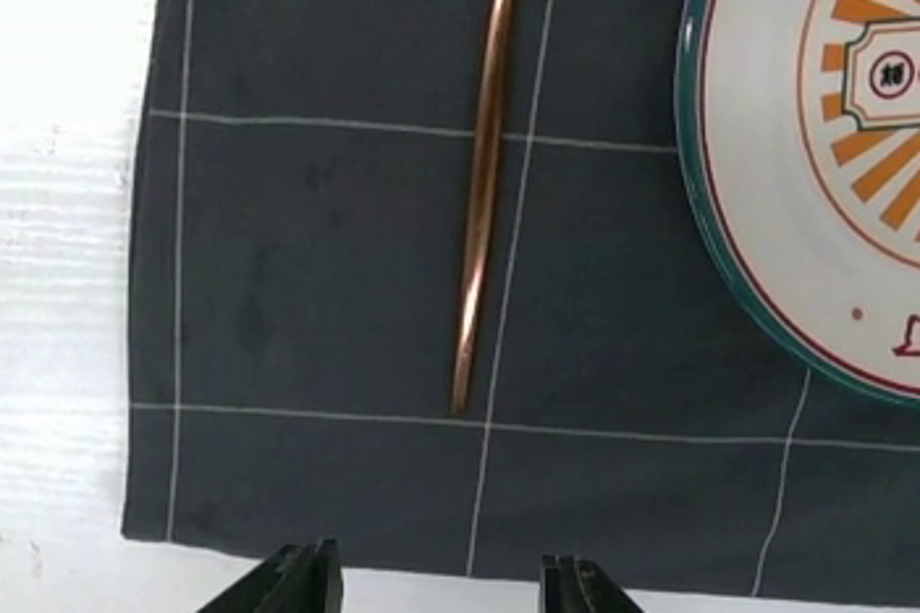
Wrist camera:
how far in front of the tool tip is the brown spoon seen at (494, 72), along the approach 6.9in
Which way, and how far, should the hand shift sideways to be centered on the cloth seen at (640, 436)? right by 2.3in
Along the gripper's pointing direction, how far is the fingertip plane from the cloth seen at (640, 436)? 5.2in
